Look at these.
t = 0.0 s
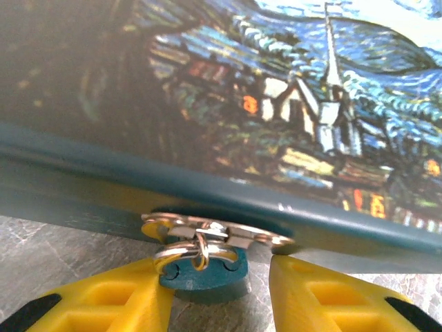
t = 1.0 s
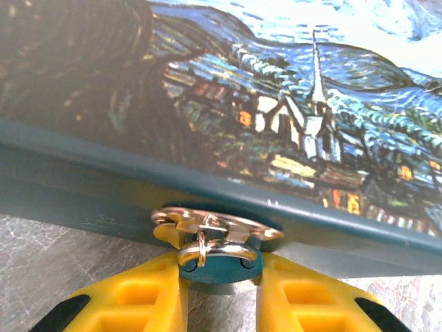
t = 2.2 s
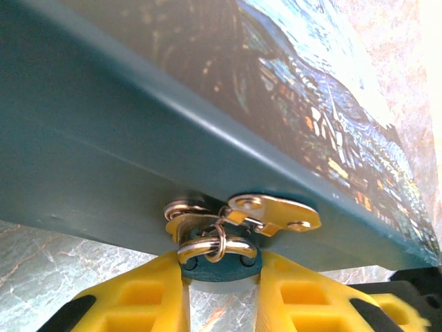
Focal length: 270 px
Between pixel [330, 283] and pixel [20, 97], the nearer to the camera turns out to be pixel [20, 97].
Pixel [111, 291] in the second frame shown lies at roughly 66 mm from the camera.
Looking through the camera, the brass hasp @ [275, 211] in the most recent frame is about 60 mm away.
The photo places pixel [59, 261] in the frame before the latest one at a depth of 95 mm.
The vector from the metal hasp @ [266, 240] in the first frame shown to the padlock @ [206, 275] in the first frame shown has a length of 21 mm.
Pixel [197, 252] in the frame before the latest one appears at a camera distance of 70 mm.
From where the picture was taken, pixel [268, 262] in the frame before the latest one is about 83 mm away.
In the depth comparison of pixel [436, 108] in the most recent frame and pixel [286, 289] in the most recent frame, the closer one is pixel [286, 289] in the most recent frame.
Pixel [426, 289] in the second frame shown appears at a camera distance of 142 mm.
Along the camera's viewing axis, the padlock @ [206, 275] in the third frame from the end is 73 mm out.
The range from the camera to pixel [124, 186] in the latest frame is 68 mm.
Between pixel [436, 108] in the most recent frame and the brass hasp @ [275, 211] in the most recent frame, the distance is 667 mm.
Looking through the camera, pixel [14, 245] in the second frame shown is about 93 mm away.
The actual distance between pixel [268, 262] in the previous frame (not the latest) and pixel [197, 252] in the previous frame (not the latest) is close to 26 mm.
